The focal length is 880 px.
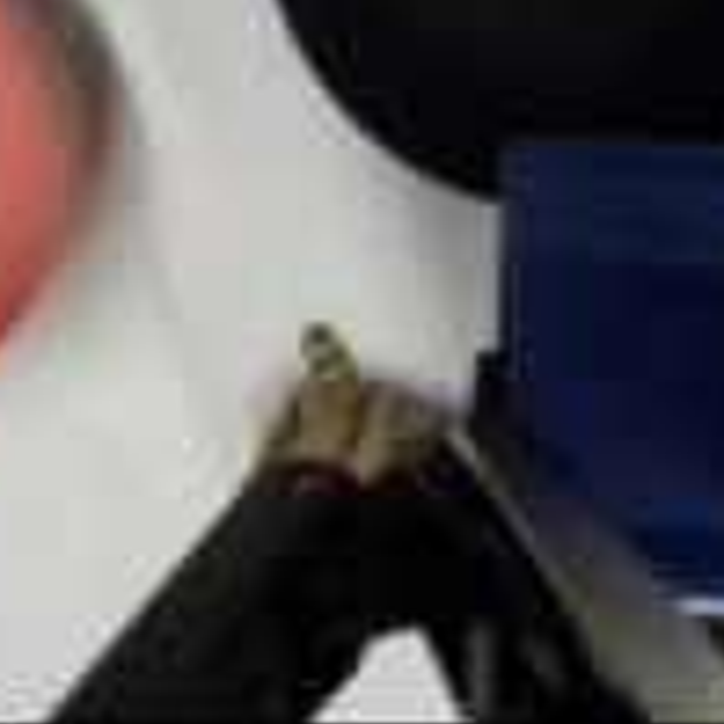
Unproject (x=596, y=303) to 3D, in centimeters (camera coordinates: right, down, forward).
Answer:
(3.0, -0.7, 11.0)

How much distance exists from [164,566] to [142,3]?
0.760ft

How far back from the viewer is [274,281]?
34.6cm

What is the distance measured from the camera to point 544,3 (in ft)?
0.942

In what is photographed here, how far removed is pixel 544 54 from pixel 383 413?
0.141 metres

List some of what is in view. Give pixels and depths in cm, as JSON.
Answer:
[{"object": "blue cube", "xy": [713, 362], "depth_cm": 11.1}]

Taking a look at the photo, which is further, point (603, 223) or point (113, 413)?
point (113, 413)

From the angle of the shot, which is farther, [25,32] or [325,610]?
[25,32]

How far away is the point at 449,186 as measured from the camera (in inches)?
10.19

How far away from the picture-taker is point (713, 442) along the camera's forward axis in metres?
0.116

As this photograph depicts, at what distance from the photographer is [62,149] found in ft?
0.896

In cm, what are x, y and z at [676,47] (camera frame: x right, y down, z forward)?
(10.6, -10.7, 28.1)

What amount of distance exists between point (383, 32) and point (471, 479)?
20.6 centimetres

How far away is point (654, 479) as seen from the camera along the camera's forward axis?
12.0cm

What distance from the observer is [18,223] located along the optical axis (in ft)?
1.123

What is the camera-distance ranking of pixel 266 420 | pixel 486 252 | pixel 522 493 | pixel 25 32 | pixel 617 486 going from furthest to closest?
pixel 266 420 > pixel 486 252 > pixel 25 32 > pixel 617 486 > pixel 522 493

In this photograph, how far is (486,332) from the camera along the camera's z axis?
34.3 cm

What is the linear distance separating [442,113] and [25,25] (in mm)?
126
